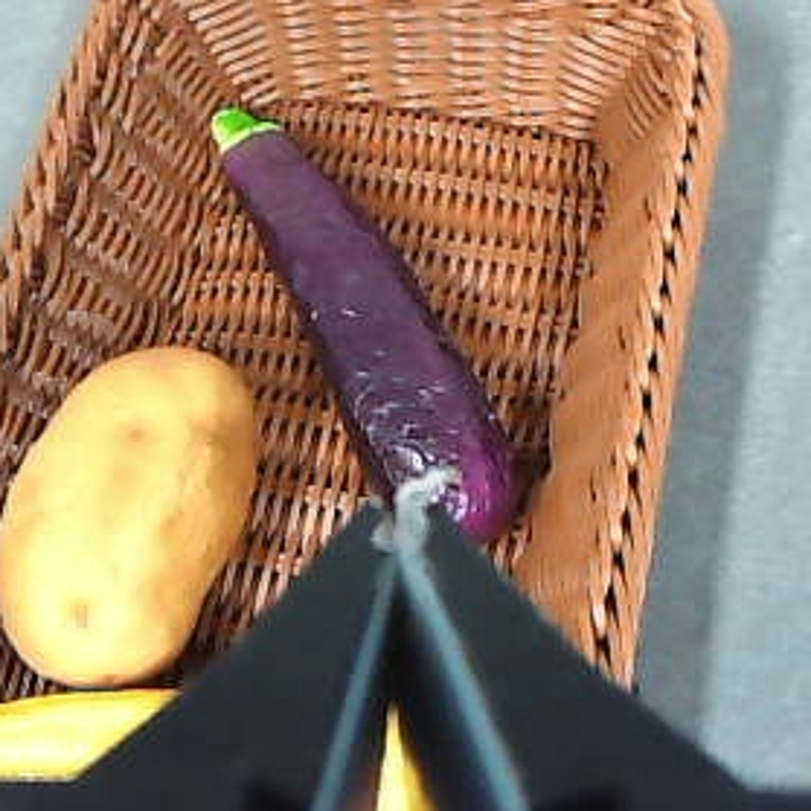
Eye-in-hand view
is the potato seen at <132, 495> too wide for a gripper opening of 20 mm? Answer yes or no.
Yes
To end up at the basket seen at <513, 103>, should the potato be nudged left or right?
Right
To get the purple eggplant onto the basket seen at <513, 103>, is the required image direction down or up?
Up
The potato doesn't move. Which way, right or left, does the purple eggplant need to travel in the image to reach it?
Left
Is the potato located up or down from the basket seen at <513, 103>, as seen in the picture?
Down
